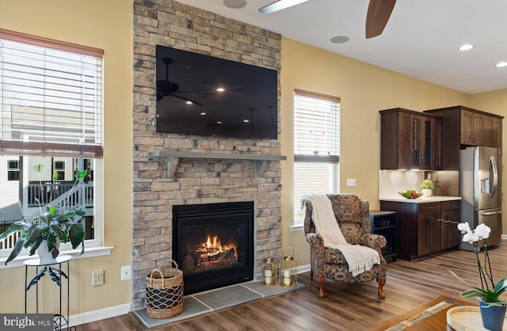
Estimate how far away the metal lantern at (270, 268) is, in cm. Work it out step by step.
Edge pixels: (269, 255), (269, 285)
Actual size ≈ 33.4 cm
Size in the image = 285 - 255 = 30 px
Focal length ≈ 350 px
Depth = focal length * actual size / size in the image = 350 * 33.4 / 30 = 389.7 cm
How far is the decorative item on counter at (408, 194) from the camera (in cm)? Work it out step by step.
Edge pixels: (399, 194), (421, 194)
Actual size ≈ 33.4 cm
Size in the image = 421 - 399 = 22 px
Depth = focal length * actual size / size in the image = 350 * 33.4 / 22 = 531.4 cm
